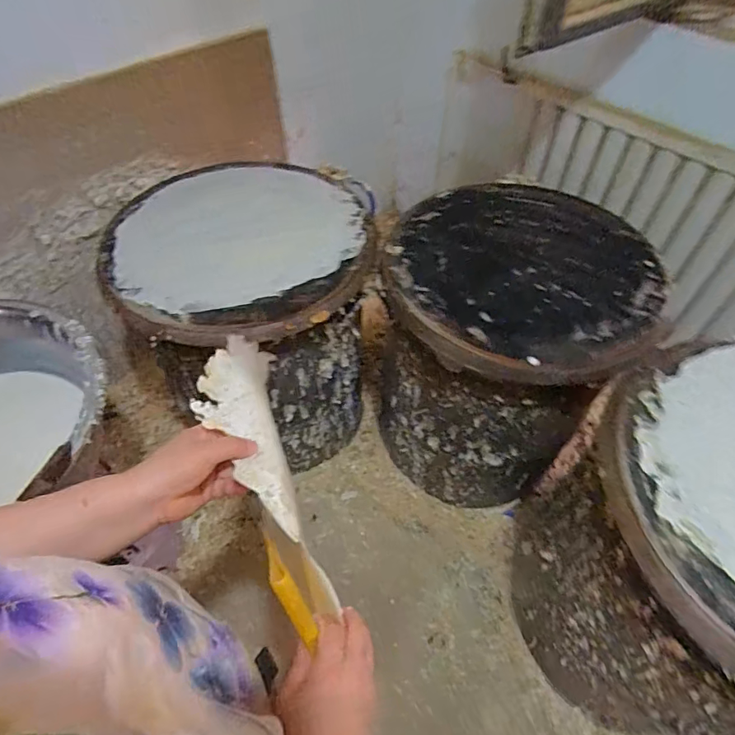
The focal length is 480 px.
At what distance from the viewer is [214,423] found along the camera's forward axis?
479 mm

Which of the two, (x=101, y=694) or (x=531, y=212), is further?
(x=531, y=212)

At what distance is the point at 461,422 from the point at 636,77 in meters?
1.29

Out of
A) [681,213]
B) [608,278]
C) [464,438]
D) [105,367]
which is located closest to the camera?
[608,278]

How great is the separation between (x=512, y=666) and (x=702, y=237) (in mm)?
1182

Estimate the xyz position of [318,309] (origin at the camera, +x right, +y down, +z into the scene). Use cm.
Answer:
(-9.5, -11.3, 93.1)

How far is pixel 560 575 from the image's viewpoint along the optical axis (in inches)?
36.26

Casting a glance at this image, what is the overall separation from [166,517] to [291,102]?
155.1cm

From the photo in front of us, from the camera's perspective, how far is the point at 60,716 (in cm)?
20.9

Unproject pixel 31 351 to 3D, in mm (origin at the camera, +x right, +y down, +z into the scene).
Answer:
(-708, -34, 1011)

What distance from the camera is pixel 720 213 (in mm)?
1160

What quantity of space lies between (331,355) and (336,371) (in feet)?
0.25

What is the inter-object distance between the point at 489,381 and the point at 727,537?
40.9 centimetres

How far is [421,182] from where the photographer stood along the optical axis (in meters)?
2.00

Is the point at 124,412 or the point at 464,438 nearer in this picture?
the point at 464,438

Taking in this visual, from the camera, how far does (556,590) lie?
931 millimetres

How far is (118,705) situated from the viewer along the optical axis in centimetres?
24.1

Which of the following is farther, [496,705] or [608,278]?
[496,705]

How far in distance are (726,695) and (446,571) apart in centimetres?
71.0

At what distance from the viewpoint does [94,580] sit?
0.29 meters

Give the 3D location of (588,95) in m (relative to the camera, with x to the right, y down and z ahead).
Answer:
(0.541, -0.664, 1.172)

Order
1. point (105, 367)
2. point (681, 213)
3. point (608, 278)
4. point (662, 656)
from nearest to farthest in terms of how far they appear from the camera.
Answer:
point (662, 656)
point (608, 278)
point (681, 213)
point (105, 367)

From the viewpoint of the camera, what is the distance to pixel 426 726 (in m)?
1.20
